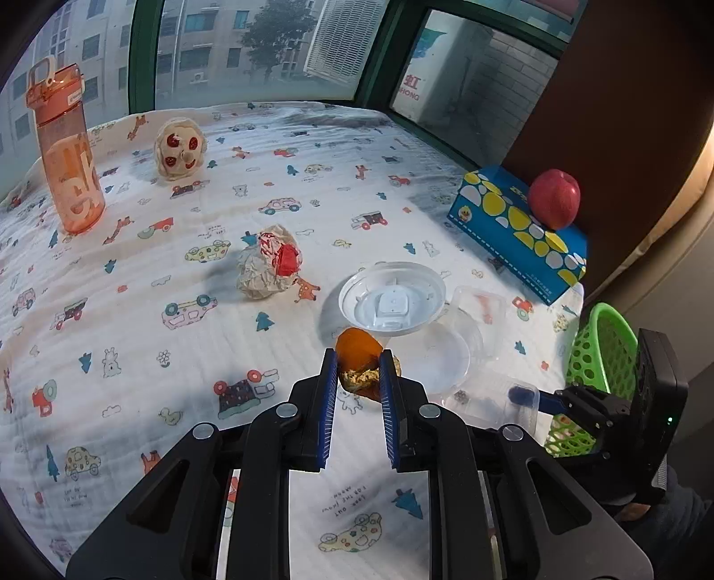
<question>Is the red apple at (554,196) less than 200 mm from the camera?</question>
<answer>nope</answer>
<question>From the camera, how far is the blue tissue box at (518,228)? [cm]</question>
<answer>32.5 cm</answer>
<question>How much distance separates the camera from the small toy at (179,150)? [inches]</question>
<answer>10.4 in</answer>
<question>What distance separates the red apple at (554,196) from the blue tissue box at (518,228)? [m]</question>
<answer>0.071 m</answer>
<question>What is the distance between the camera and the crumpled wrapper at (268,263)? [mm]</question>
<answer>202 mm</answer>
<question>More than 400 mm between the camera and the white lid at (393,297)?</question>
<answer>nope</answer>
